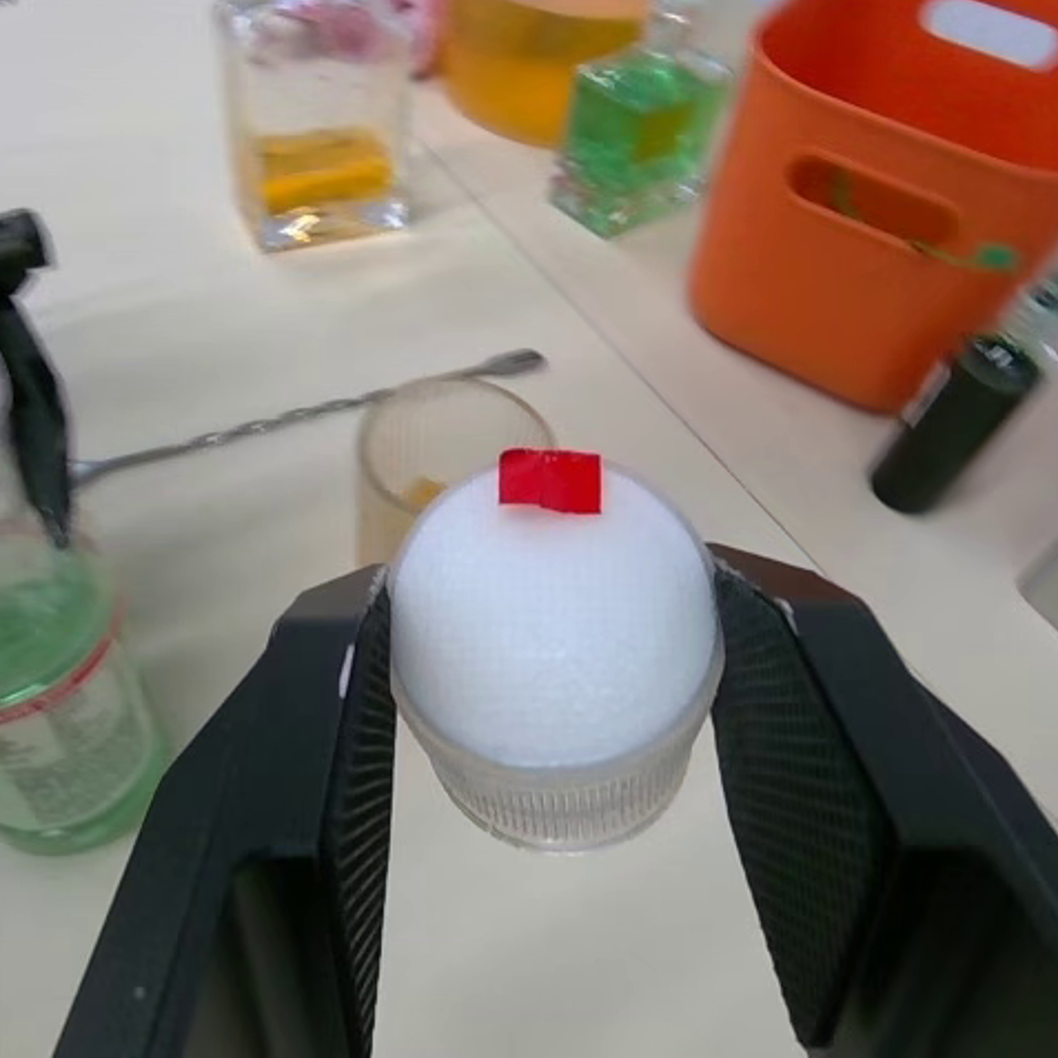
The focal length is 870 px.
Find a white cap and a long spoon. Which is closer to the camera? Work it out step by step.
White cap: at (551, 637), depth ≈ 8.8 cm
Long spoon: at (309, 413), depth ≈ 42.3 cm
Comparison: 8.8 < 42.3
Closer: white cap
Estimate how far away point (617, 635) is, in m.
0.088
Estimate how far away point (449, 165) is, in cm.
57.2
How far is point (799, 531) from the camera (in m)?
0.410
